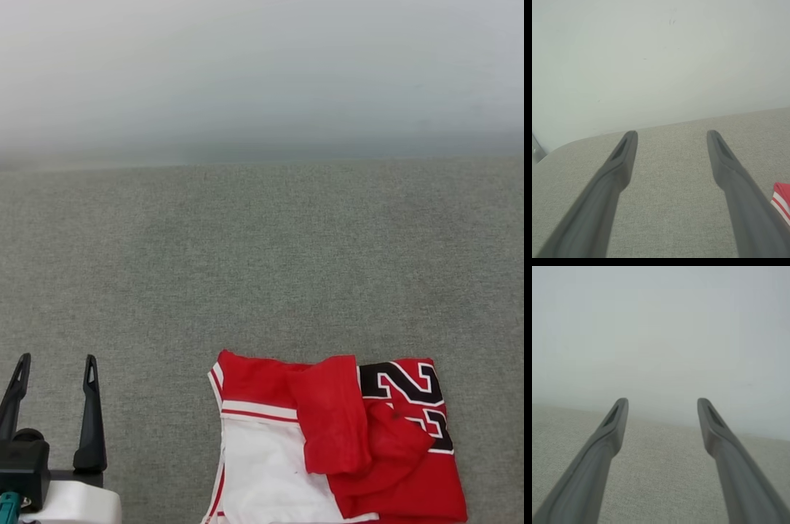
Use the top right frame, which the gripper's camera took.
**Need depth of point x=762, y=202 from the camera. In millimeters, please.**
roughly 58 millimeters

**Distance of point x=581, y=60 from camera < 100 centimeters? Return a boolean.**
true

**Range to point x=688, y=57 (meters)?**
roughly 0.58 meters

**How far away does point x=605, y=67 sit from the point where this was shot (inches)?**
roughly 25 inches

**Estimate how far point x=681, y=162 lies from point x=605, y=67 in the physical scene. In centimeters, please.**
roughly 48 centimeters

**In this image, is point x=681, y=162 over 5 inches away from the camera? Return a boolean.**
true

